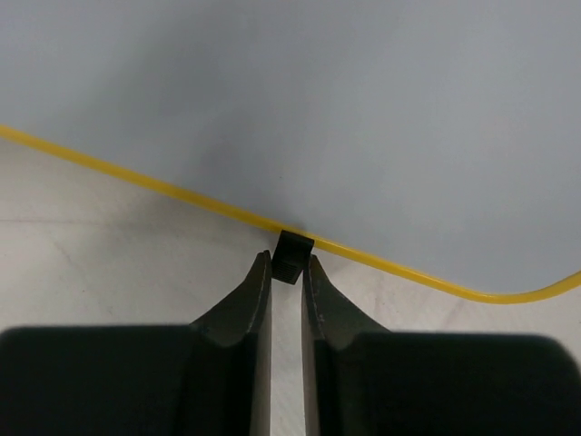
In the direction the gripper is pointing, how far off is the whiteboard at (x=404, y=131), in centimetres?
5.2
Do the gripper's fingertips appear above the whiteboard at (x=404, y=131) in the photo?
no
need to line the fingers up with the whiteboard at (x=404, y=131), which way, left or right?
right
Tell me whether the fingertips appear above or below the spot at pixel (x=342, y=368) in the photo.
above
